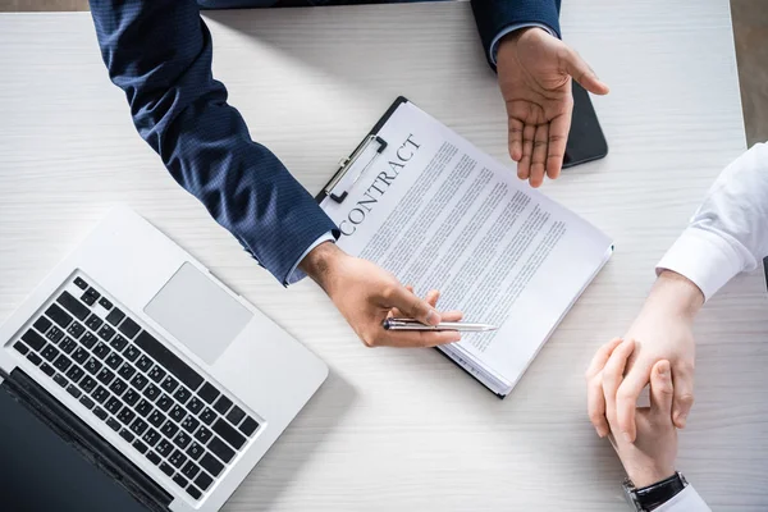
the laptop keyboard at 138,387 depth from viewpoint (centimetres) = 112
camera-to-pen at 439,327 distance (centimetres) = 108
camera range to the clipboard at 359,170 (centimetres) = 118
the white shirt cuff at 703,260 distance from lens (centimetres) = 112
the black smartphone at 584,132 / the clipboard at 359,170 distance (centimetres) = 26
the contract document at 464,238 depth estimate (centimetres) = 115
the contract document at 464,238 ↔ the laptop keyboard at 138,387 distance (centimetres) = 39
